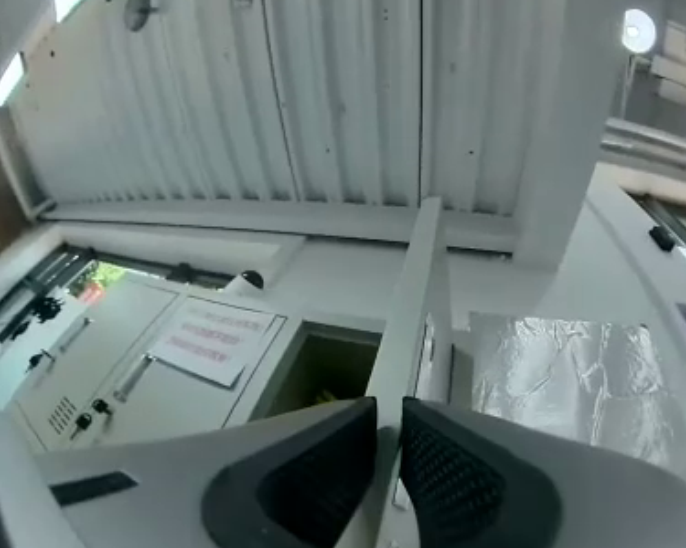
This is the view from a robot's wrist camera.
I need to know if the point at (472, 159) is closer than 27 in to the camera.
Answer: No
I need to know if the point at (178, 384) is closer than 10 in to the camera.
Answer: No
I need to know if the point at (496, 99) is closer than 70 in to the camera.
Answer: Yes
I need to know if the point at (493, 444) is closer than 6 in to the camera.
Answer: Yes
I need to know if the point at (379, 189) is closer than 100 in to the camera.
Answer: Yes
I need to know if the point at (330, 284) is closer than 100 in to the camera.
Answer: Yes
